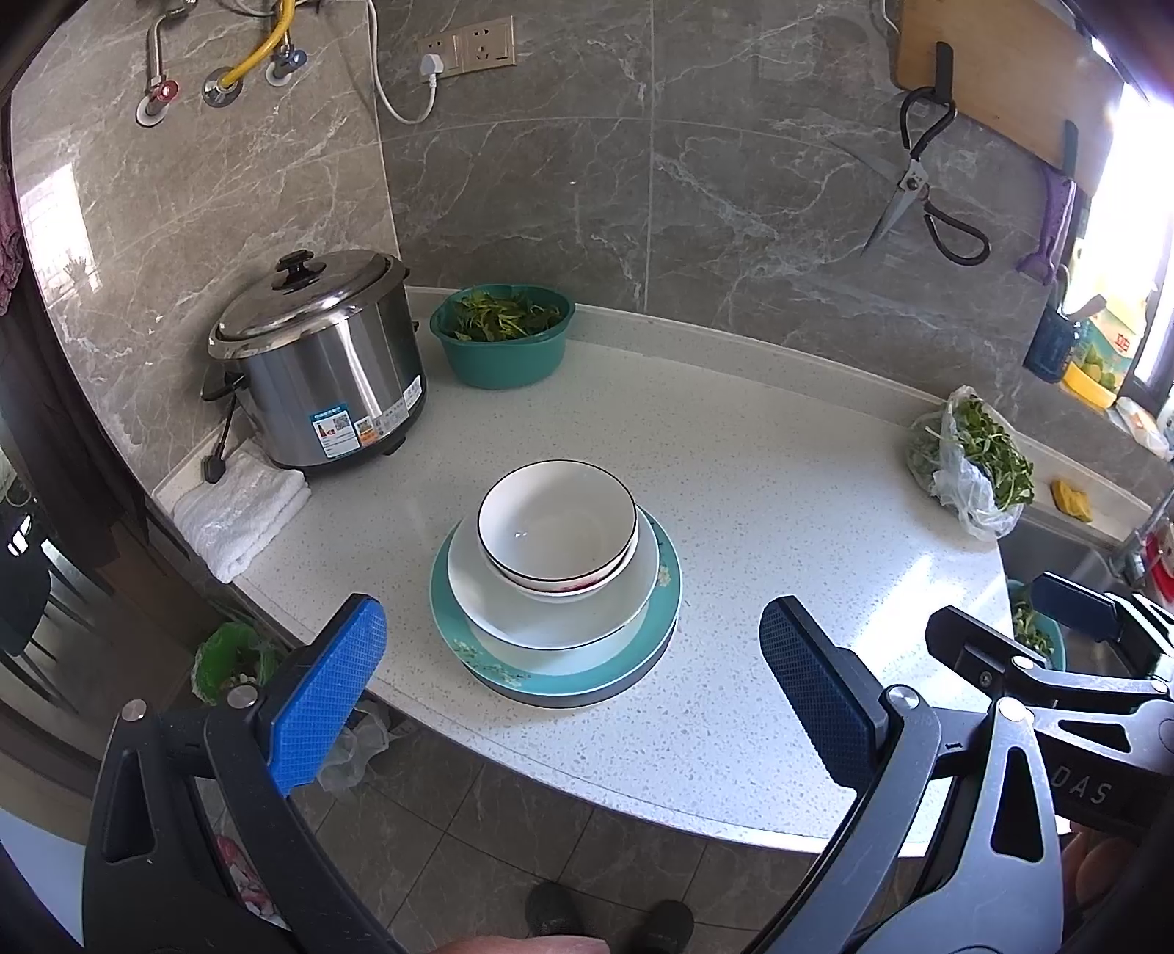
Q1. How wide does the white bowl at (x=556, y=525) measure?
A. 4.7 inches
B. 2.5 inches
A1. A

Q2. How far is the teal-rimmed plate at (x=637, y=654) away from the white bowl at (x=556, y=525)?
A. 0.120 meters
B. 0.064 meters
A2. A

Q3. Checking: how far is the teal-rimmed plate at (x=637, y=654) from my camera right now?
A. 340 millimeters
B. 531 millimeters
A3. A

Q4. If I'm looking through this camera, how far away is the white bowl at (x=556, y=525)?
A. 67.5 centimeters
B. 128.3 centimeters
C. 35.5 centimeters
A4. C

